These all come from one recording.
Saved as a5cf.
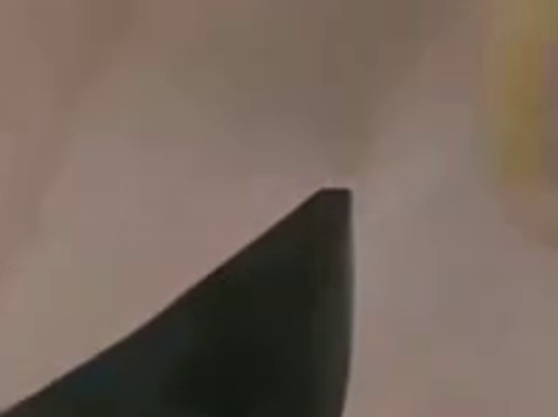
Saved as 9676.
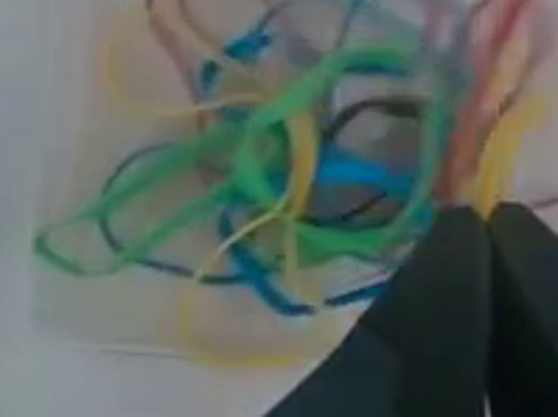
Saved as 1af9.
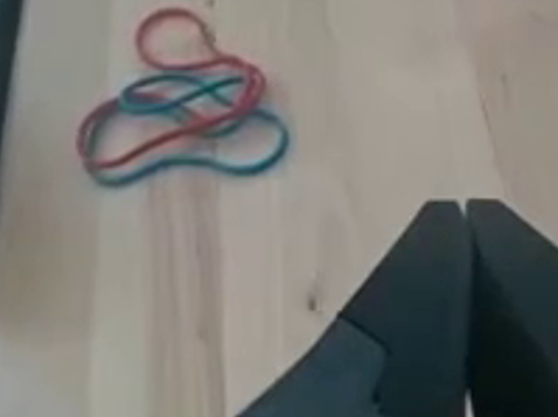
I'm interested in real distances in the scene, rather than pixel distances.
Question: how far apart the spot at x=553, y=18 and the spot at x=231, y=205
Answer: 4.9 inches or so.

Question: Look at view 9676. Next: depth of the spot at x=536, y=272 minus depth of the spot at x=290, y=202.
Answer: My estimate is -6.8 inches.

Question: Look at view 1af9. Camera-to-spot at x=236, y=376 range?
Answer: Depth: 10.9 inches.

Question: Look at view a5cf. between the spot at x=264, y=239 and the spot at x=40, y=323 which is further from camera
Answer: The spot at x=40, y=323 is deeper.

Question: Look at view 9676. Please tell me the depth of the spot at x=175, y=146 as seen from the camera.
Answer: It's about 10.9 inches away.

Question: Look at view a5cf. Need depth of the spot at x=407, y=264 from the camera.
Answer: 4.7 inches or so.

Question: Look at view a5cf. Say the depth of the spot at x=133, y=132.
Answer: The camera is 4.6 inches from the spot at x=133, y=132.

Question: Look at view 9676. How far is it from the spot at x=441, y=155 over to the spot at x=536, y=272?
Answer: 7.2 inches

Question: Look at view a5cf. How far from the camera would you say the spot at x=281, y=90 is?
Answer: It's roughly 4.4 inches from the lens.

